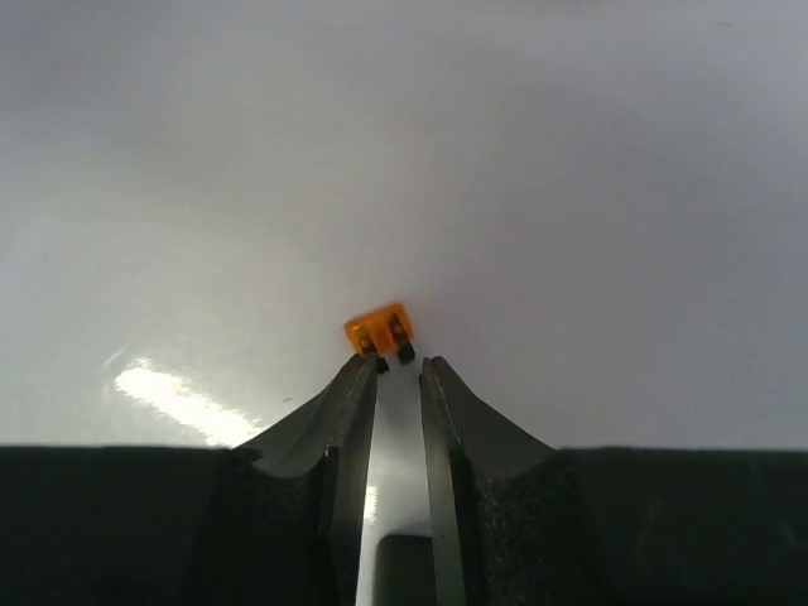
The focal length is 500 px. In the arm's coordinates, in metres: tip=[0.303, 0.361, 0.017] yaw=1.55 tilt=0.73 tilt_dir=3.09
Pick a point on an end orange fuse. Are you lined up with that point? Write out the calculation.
End orange fuse: at (383, 331)
Spot straight below the gripper: (388, 364)
Offset right in the picture ≈ -0.002 m
Offset up in the picture ≈ 0.011 m
Picture right, in the arm's axes = (cos(yaw), sin(yaw)) = (cos(1.55), sin(1.55)) = (0.021, 1.000)
Picture up, in the arm's axes = (-sin(yaw), cos(yaw)) = (-1.000, 0.021)
Move = offset right × picture right + offset up × picture up = -0.002 × (0.021, 1.000) + 0.011 × (-1.000, 0.021) = (-0.011, -0.002) m
New position = tip + move = (0.303, 0.361) + (-0.011, -0.002) = (0.292, 0.359) m
Distance to move = √((-0.011)² + (-0.002)²) = 0.011 m
Lined up (within 0.02 m)? 0.011 < 0.02, so yes
